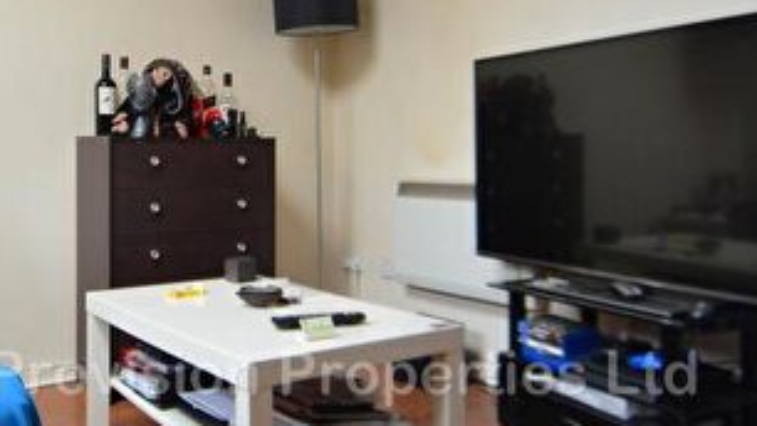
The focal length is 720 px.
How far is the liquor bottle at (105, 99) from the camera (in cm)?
265.3
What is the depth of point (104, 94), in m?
2.615
